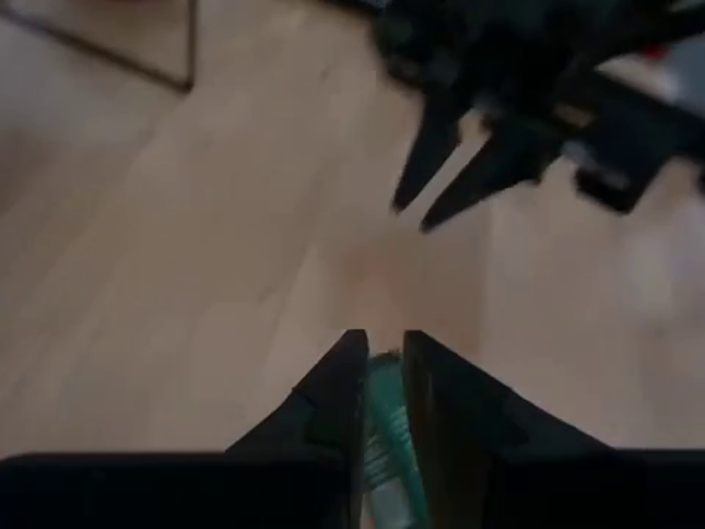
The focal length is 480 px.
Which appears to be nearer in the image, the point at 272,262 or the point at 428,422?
the point at 428,422

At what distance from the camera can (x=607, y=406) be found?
12.52 inches

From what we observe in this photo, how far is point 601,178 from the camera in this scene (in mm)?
267

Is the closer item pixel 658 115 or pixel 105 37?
pixel 105 37

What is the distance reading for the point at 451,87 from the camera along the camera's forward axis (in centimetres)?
27.1

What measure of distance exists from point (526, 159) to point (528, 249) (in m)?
0.13

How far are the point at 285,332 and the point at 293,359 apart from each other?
0.055 feet

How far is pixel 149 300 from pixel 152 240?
0.136 ft

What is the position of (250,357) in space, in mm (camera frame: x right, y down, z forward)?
(-57, 52, 265)

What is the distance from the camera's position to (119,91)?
0.34m

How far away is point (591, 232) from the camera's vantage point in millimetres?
413

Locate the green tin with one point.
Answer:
(388, 434)

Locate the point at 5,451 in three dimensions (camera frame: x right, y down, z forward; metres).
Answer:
(-0.157, 0.084, 0.208)

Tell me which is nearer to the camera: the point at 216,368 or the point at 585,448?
the point at 585,448

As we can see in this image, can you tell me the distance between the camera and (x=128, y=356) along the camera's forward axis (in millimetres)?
246

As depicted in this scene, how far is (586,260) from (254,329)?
277 millimetres

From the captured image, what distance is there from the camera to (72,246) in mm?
270

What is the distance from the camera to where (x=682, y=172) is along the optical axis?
20.19 inches
